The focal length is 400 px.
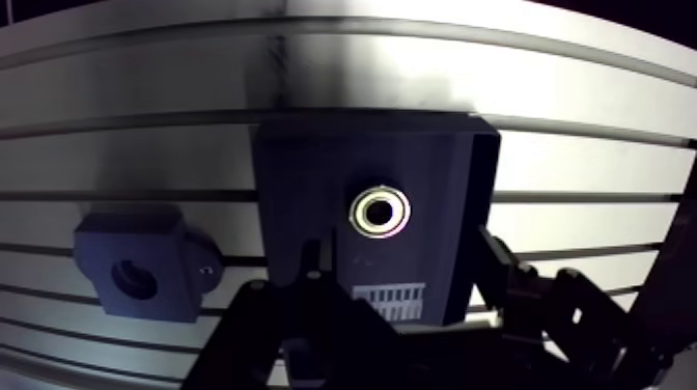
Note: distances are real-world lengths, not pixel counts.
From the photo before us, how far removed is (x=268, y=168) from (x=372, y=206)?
0.06m

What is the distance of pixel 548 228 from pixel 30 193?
38.6cm

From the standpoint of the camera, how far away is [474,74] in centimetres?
20.4

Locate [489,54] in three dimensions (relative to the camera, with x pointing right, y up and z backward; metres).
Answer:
(0.086, 0.080, -0.198)

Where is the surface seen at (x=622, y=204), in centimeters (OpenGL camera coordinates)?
(22.3, -0.4, -24.8)

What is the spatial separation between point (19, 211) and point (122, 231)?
0.381 feet

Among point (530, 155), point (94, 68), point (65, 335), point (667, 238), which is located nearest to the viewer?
point (94, 68)

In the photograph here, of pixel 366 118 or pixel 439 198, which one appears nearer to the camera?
pixel 366 118

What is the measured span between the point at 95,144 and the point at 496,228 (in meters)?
0.27

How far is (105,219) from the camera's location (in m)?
0.23

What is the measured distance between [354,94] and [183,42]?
0.10 meters

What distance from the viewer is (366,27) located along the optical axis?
0.648 feet

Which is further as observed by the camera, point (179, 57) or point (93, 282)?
point (93, 282)

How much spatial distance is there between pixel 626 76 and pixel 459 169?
0.14m

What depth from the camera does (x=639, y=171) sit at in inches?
9.21

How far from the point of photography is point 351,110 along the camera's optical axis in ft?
0.70

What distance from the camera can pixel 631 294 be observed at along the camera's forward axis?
29.7 centimetres

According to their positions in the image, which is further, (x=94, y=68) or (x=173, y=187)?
(x=173, y=187)

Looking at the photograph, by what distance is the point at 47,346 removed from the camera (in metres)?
0.32

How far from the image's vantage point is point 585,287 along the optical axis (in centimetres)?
11.5

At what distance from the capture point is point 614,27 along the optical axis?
0.608ft

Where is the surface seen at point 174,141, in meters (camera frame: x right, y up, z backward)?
(-0.093, 0.034, -0.219)

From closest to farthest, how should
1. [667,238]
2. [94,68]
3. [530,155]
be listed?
[94,68]
[530,155]
[667,238]
